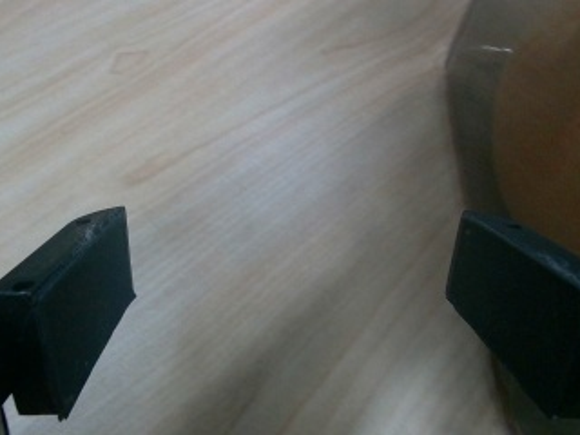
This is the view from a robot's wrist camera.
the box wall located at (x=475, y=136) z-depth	0.188 m
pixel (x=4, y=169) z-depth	0.150 m
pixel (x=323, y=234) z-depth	0.156 m
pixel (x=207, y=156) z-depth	0.165 m
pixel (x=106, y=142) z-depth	0.162 m
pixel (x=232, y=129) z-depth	0.173 m
